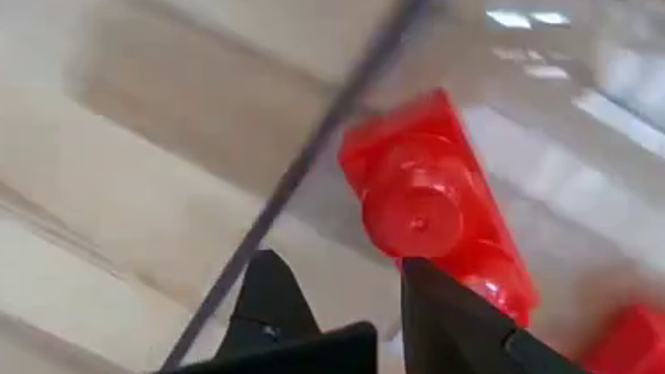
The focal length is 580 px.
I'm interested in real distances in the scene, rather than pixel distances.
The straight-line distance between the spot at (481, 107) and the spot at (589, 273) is 2.6 inches.
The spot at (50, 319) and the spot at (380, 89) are 5.6 inches apart.
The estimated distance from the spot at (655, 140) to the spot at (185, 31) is 5.3 inches.
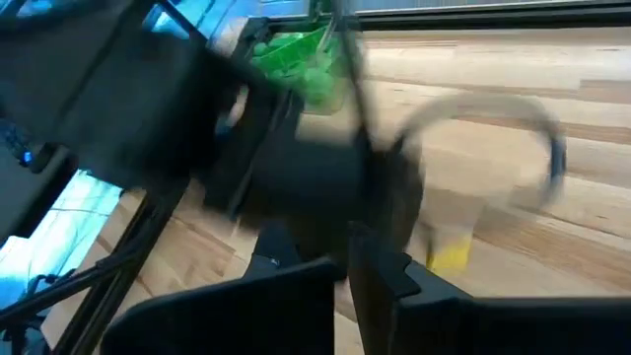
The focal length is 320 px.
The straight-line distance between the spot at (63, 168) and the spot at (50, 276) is 83.6 inches.
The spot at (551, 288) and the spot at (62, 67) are 14.7 inches apart.
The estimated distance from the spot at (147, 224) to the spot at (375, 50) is 19.2 inches.
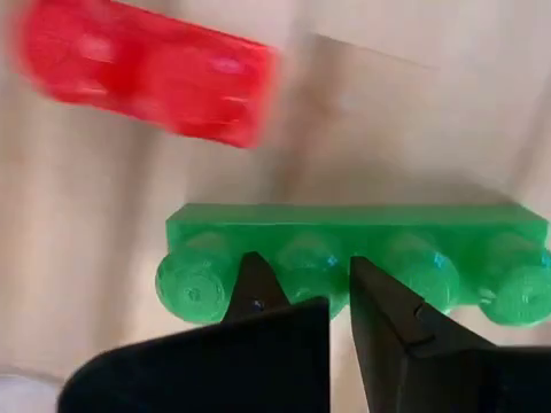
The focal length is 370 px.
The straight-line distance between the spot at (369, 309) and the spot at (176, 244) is 2.4 inches.
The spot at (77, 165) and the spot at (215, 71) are 2.6 inches apart.
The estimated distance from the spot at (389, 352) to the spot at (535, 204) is 3.6 inches.
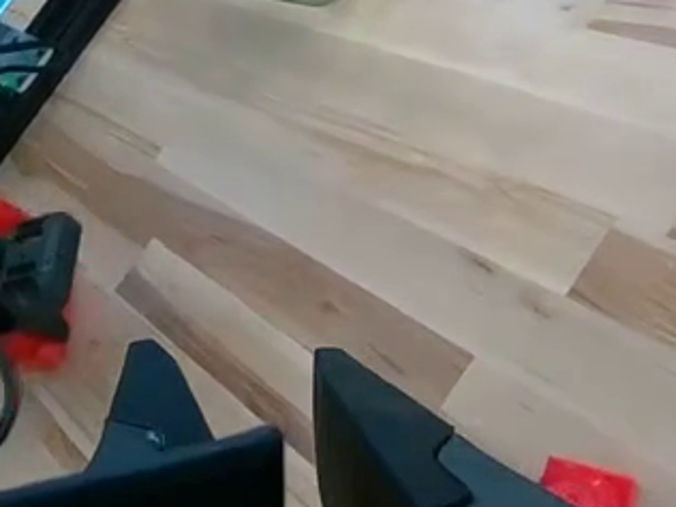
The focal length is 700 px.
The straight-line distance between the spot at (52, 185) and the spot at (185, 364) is 9.0 inches.
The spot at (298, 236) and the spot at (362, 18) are 6.2 inches apart.
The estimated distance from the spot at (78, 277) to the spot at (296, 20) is 9.4 inches.
